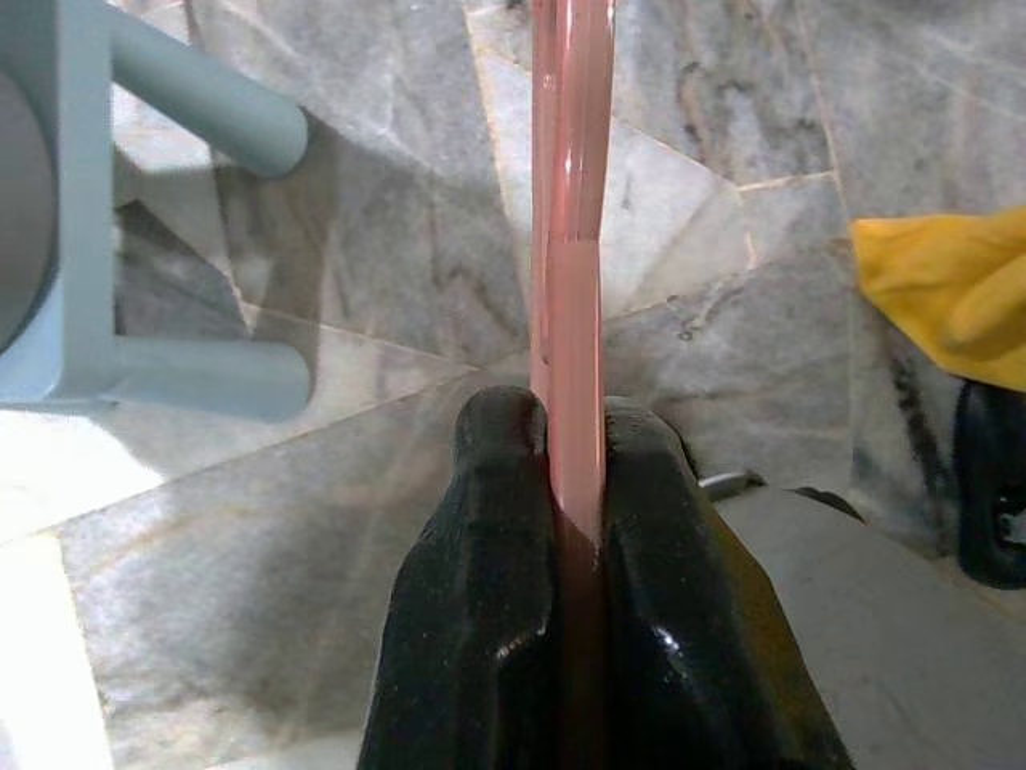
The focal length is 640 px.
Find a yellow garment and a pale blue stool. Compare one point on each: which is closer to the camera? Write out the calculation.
Yellow garment: at (946, 276), depth ≈ 56.9 cm
Pale blue stool: at (66, 361), depth ≈ 44.5 cm
Depths: 44.5 < 56.9
Answer: pale blue stool
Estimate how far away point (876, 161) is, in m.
0.63
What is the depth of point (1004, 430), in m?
0.59
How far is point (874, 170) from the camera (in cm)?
62.7
